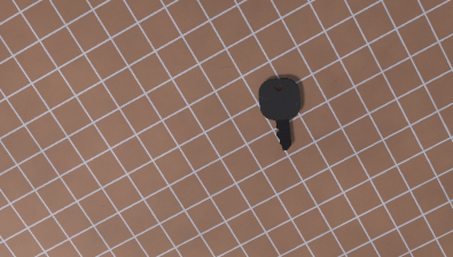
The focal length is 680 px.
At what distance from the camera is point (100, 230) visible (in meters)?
0.43

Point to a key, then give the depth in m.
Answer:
[280,106], 0.394 m

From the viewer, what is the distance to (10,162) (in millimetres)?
428

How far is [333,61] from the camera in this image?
15.20 inches

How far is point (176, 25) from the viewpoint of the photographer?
15.51 inches

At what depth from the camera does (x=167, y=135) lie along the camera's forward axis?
0.41m

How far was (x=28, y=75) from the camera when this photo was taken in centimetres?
41.3

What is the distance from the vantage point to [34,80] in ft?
1.35

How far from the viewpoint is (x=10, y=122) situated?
0.42 meters
